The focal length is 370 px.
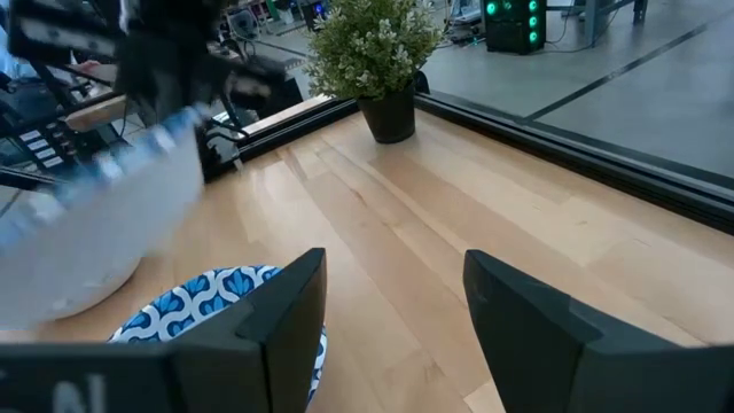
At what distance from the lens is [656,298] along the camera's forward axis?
25.3 centimetres

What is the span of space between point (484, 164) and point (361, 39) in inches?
8.32

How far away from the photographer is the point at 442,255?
1.127ft

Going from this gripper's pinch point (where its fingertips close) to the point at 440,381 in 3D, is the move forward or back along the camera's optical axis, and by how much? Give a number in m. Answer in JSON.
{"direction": "forward", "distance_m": 0.139}

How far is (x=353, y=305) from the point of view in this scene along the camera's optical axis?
1.060 ft

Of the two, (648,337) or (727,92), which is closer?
(648,337)

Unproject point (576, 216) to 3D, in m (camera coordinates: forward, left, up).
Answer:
(0.338, -0.193, -0.008)

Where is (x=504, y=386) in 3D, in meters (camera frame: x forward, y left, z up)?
(0.084, -0.032, -0.041)

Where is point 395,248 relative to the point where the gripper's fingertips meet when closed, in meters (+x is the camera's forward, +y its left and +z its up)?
(0.260, -0.018, -0.022)

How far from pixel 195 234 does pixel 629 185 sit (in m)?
0.505

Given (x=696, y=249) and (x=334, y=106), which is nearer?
(x=696, y=249)

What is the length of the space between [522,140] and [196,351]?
1.525ft

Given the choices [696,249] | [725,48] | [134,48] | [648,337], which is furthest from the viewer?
[725,48]

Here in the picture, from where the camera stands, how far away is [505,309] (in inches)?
3.25

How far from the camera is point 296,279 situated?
0.270ft

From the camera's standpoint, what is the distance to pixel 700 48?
252.4 centimetres

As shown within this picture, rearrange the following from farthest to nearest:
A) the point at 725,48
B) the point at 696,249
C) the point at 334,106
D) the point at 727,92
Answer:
the point at 725,48
the point at 727,92
the point at 334,106
the point at 696,249

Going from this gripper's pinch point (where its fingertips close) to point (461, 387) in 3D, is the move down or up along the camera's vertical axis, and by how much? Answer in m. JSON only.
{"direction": "down", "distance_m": 0.099}

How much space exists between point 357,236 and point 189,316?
0.176m

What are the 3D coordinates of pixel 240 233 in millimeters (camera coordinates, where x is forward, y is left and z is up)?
(472, 160, -33)

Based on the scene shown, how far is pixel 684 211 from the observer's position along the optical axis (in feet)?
0.998

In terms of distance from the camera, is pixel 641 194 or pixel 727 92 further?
pixel 727 92

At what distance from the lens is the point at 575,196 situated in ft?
1.180

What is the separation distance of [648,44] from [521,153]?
3322mm

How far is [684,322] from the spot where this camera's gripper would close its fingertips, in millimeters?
238

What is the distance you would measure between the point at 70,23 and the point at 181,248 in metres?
0.301

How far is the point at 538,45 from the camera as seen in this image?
3.380 meters
